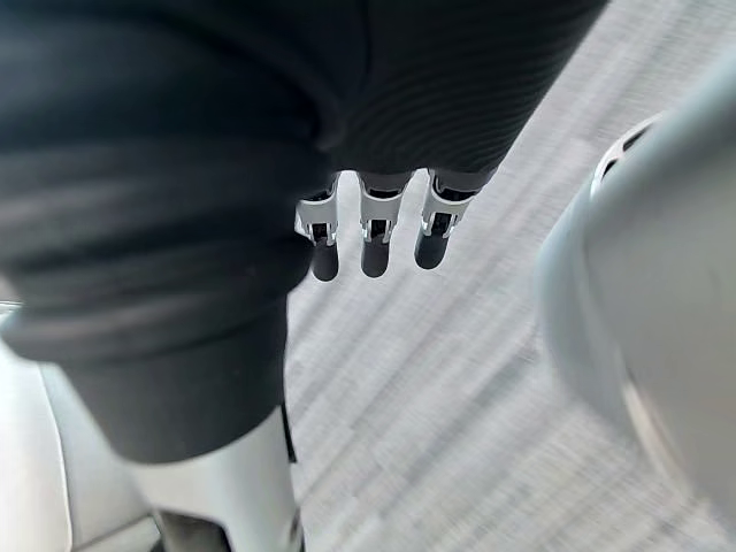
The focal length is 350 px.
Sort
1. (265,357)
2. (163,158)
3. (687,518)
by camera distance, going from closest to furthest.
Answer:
(163,158), (265,357), (687,518)

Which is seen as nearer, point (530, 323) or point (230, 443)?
point (230, 443)

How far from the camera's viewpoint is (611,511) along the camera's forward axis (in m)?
0.464

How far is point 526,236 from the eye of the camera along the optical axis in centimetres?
53.8

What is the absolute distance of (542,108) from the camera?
533 millimetres

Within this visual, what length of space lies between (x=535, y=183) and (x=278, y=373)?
0.577m

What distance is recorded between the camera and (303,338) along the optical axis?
0.779m

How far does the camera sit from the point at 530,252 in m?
0.534

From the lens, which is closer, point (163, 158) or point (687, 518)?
point (163, 158)

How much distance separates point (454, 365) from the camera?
59.0cm

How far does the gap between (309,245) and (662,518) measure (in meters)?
0.619

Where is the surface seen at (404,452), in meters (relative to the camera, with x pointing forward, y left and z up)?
(0.632, -0.085, -0.294)

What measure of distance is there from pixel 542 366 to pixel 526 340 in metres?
0.042

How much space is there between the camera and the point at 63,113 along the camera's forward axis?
3.9 cm

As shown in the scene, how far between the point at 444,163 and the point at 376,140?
22 millimetres

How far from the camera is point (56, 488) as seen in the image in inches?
25.65

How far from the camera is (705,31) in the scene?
0.432 meters

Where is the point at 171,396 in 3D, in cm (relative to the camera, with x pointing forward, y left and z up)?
(5.6, 3.0, -1.7)

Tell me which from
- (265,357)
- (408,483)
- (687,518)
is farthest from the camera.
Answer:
(408,483)

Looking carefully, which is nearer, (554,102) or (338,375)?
(554,102)

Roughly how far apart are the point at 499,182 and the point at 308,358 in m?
0.510

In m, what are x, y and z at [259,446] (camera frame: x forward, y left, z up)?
(0.066, 0.018, -0.030)

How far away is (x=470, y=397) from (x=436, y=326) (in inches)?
5.06
